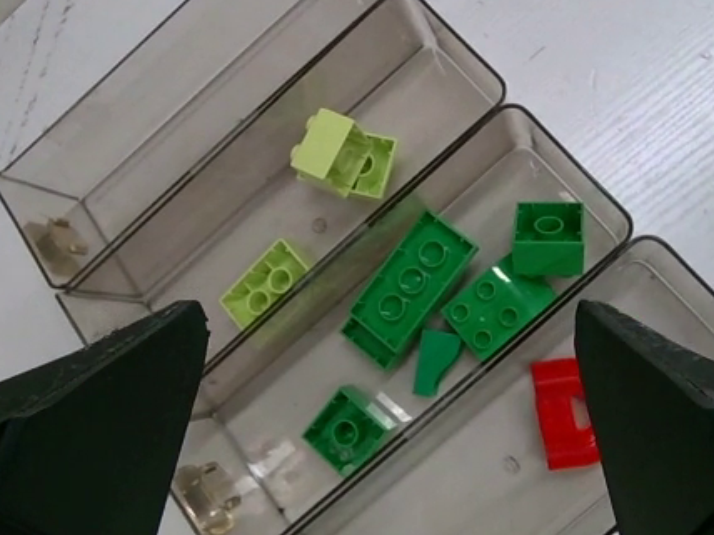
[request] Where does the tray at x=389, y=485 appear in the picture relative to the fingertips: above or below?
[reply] below
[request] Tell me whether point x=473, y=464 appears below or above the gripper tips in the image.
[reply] below
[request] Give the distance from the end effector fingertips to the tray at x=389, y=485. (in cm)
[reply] 20.4 cm
